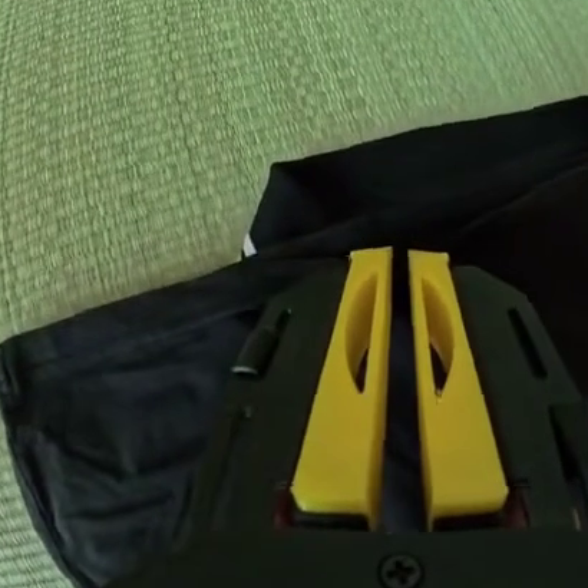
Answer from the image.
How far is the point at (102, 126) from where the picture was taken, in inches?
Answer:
6.4 in.
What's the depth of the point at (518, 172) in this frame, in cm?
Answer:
16.6 cm.
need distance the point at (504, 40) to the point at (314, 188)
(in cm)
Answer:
16.2 cm.
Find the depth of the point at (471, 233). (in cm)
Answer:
17.2 cm.
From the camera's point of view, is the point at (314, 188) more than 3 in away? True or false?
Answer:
True.
